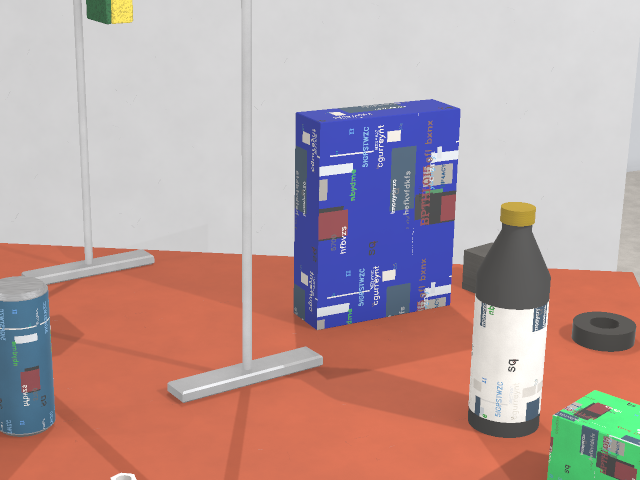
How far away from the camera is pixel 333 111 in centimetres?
129.2

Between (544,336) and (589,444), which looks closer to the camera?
(589,444)

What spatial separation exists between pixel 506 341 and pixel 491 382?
0.043 meters

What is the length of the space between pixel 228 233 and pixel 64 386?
1.974 ft

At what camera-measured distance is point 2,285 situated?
41.24 inches

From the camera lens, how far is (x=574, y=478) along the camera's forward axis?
38.28 inches

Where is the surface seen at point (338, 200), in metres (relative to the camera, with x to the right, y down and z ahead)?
(0.019, -0.042, 1.277)

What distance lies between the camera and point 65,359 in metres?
1.229

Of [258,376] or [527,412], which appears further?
[258,376]

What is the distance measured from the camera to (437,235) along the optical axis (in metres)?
1.353

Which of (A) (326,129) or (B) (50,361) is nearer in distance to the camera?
(B) (50,361)

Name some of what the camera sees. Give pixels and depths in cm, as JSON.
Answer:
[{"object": "box", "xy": [374, 210], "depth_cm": 130.3}, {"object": "can", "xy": [25, 357], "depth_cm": 104.4}]

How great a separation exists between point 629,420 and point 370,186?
1.406 ft

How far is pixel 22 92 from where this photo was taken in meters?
1.703

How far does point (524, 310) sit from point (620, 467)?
0.166 metres

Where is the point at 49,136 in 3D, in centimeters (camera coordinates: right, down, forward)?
(-38.3, -14.6, 172.0)

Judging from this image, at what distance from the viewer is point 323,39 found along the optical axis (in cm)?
164.1

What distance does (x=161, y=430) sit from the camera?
3.562 ft
